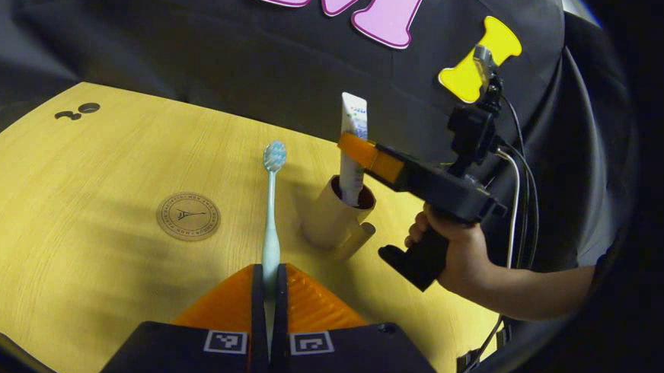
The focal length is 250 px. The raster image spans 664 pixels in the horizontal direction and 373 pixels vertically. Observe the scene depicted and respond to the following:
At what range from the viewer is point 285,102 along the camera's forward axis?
530mm

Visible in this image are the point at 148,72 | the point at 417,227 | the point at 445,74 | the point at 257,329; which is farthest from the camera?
the point at 445,74

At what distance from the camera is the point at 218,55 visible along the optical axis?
0.387 m

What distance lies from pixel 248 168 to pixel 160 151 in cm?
16.5

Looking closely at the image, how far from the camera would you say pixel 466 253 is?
18.9 centimetres

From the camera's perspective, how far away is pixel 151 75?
37.5cm

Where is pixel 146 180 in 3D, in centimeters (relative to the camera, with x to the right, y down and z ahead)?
(-26.8, -0.4, 28.2)

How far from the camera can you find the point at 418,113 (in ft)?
2.032

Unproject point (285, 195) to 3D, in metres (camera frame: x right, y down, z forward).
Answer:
(-0.078, 0.017, 0.410)

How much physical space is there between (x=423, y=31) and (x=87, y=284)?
30.39 inches

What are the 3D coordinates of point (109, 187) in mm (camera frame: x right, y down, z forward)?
(-302, 12, 233)

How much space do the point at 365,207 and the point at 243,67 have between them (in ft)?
1.308

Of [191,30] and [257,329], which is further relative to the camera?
[191,30]

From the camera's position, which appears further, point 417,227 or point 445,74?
point 445,74

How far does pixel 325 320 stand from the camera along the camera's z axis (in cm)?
8.9

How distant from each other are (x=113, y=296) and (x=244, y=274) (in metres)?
0.184

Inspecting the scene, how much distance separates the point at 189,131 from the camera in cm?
41.6

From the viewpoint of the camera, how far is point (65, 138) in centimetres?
22.1

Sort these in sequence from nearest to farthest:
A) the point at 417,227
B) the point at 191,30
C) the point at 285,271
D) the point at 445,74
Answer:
1. the point at 285,271
2. the point at 417,227
3. the point at 191,30
4. the point at 445,74

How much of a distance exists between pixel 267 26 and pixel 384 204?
0.473 metres

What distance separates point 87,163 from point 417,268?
1.543 ft

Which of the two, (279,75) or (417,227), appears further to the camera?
(279,75)

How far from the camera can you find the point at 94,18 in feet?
0.614
